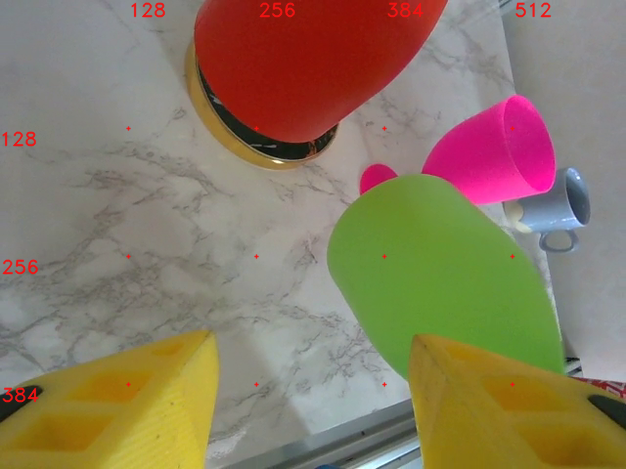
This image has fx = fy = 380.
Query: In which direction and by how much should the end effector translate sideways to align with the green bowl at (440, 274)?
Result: right: 4.7 cm
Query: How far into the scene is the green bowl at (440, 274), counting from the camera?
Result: roughly 14.5 cm
